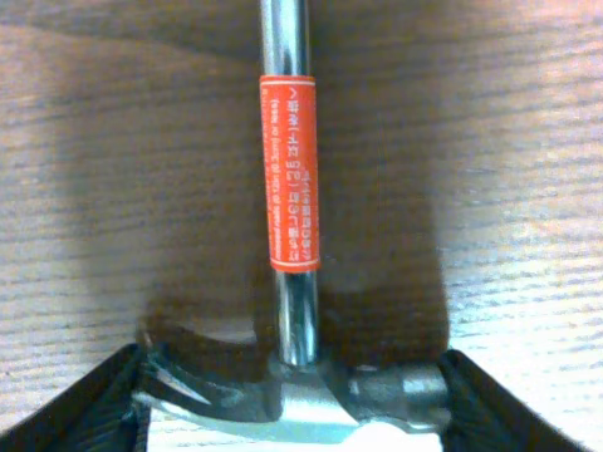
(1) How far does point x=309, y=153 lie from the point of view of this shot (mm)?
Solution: About 75 millimeters.
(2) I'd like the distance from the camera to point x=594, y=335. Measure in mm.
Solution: About 97 millimeters.
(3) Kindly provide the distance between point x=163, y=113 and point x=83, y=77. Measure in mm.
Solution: About 17 millimeters.
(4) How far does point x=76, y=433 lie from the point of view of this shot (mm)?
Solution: About 61 millimeters.
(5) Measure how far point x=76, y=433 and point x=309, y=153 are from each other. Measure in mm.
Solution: About 59 millimeters.
